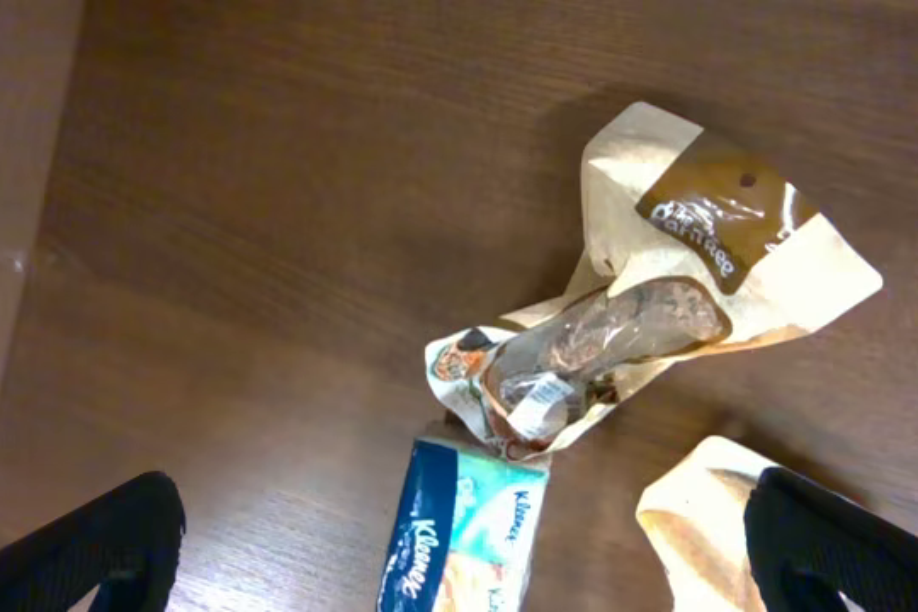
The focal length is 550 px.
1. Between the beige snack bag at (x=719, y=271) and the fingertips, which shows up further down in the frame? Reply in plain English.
In the frame, the fingertips appear further down.
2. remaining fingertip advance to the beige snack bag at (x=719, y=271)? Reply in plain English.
Estimated 19.0 cm.
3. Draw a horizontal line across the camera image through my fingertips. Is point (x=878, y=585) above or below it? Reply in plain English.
Point (x=878, y=585) appears below the fingertips in the camera image.
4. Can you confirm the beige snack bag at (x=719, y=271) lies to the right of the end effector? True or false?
true
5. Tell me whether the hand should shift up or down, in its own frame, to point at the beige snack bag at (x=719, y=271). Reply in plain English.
Shift down.
